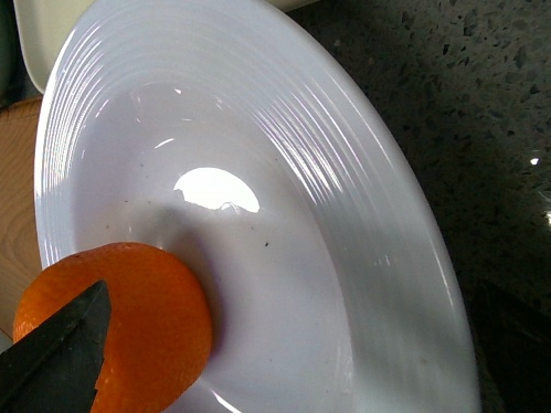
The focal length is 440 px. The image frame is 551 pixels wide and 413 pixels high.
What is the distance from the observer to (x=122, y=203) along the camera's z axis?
0.657 feet

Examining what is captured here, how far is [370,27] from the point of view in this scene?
0.396ft

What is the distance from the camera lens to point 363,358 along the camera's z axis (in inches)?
4.06

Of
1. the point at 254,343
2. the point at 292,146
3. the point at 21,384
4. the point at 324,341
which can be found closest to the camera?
the point at 21,384

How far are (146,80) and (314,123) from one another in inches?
2.92

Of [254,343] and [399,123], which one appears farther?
[254,343]

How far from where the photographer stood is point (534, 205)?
0.10 meters

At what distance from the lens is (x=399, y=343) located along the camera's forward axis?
0.09 metres

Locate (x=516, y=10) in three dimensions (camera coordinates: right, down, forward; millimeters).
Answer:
(53, -43, 98)

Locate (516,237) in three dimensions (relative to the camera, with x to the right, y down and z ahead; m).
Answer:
(0.057, 0.007, 0.108)

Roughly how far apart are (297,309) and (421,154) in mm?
65

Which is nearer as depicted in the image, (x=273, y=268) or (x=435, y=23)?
(x=435, y=23)

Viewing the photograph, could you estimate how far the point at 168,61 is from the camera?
0.434 feet

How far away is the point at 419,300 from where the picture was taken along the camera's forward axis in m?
0.09

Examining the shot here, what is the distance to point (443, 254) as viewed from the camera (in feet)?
0.27

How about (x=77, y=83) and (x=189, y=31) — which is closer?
(x=189, y=31)

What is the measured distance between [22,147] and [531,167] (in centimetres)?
30.2

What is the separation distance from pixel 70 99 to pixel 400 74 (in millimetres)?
132

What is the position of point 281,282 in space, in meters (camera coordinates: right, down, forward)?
(0.002, 0.026, 0.153)

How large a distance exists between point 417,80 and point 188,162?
0.09 metres

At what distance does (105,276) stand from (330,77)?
4.40 inches

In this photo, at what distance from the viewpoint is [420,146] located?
0.391 feet

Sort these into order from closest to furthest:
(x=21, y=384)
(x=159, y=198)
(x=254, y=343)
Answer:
1. (x=21, y=384)
2. (x=254, y=343)
3. (x=159, y=198)
